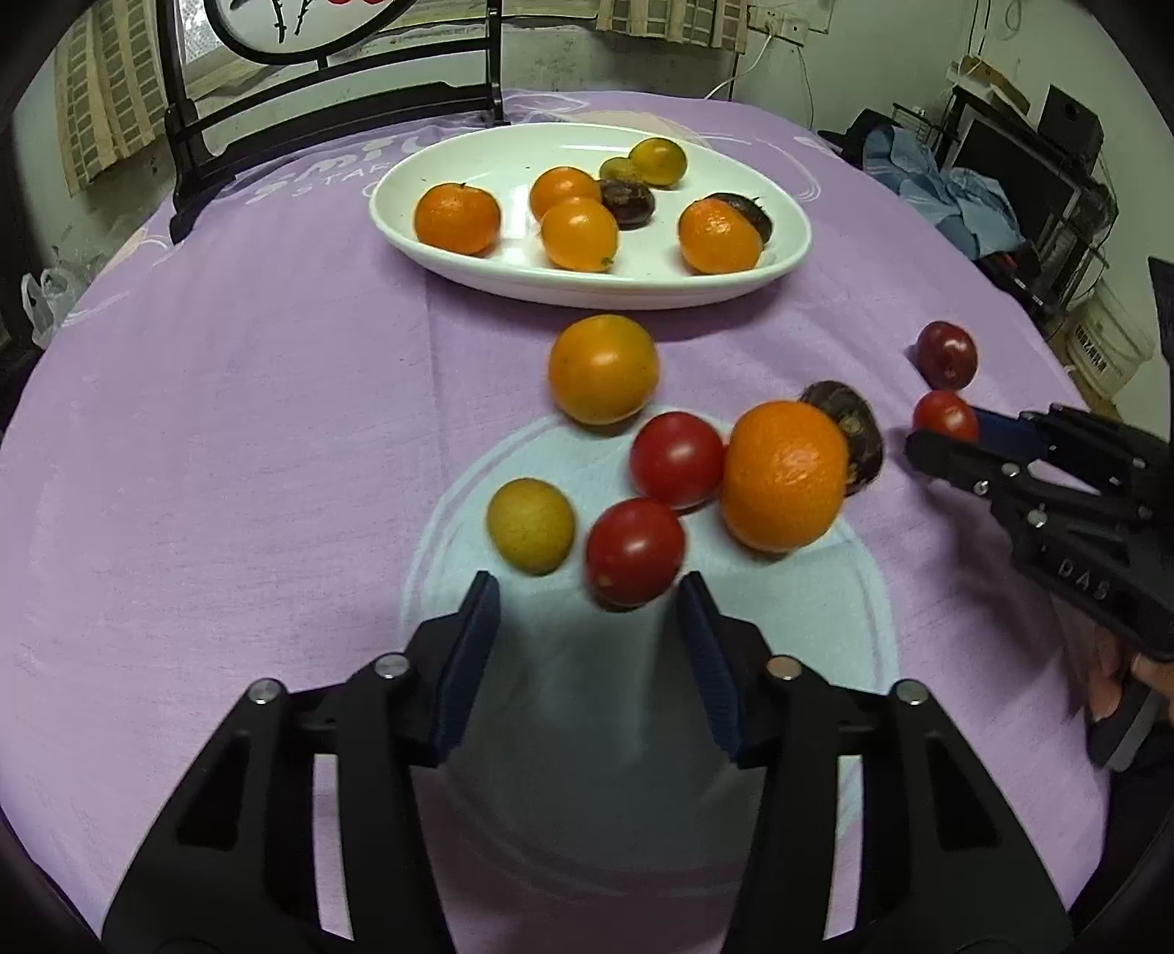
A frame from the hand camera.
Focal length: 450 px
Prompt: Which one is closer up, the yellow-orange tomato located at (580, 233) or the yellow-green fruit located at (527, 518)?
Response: the yellow-green fruit

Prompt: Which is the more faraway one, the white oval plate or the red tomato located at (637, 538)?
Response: the white oval plate

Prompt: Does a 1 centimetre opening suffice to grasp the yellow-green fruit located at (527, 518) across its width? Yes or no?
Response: no

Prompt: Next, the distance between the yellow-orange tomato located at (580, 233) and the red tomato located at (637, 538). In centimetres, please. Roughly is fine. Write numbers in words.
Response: fourteen centimetres

